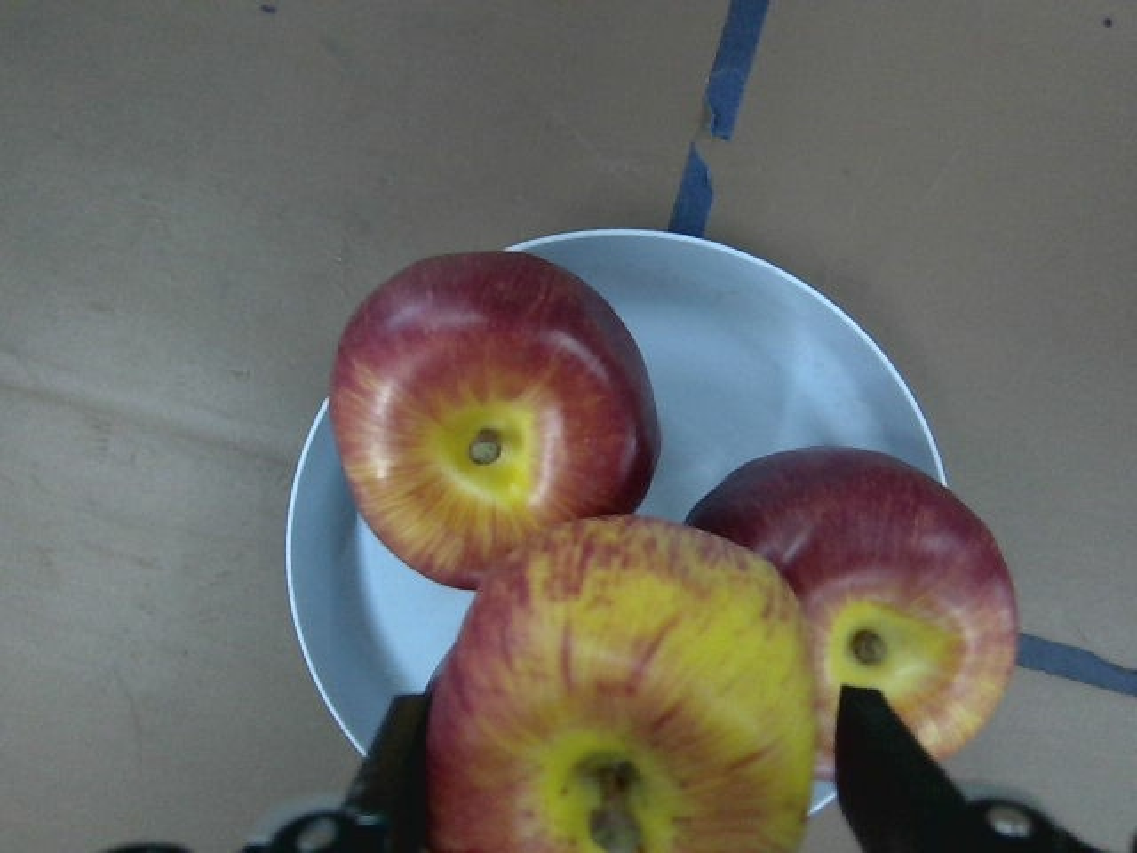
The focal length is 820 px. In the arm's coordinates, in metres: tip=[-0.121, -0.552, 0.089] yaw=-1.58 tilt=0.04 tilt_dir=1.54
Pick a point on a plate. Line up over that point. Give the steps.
Plate: pixel (764, 338)
Spot straight below the gripper: (634, 729)
Gap right in the picture ≈ 0.039 m
Gap up in the picture ≈ 0.076 m
Picture right, in the arm's axes = (cos(yaw), sin(yaw)) = (cos(-1.58), sin(-1.58)) = (-0.009, -1.000)
Picture up, in the arm's axes = (-sin(yaw), cos(yaw)) = (1.000, -0.009)
Move = gap right × picture right + gap up × picture up = 0.039 × (-0.009, -1.000) + 0.076 × (1.000, -0.009) = (0.076, -0.040) m
Target = tip + move = (-0.121, -0.552) + (0.076, -0.040) = (-0.045, -0.592) m
Distance to move = √(0.076² + (-0.040)²) = 0.086 m
Lined up already (within 0.02 m)? 0.086 ≥ 0.02, so no
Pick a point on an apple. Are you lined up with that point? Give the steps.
Apple: pixel (622, 693)
Spot straight below the gripper: (634, 729)
Gap right in the picture ≈ -0.002 m
Gap up in the picture ≈ 0.024 m
Picture right, in the arm's axes = (cos(yaw), sin(yaw)) = (cos(-1.58), sin(-1.58)) = (-0.009, -1.000)
Picture up, in the arm's axes = (-sin(yaw), cos(yaw)) = (1.000, -0.009)
Move = gap right × picture right + gap up × picture up = -0.002 × (-0.009, -1.000) + 0.024 × (1.000, -0.009) = (0.024, 0.002) m
Target = tip + move = (-0.121, -0.552) + (0.024, 0.002) = (-0.097, -0.550) m
Distance to move = √(0.024² + 0.002²) = 0.024 m
Lined up (within 0.02 m)? 0.024 ≥ 0.02, so no
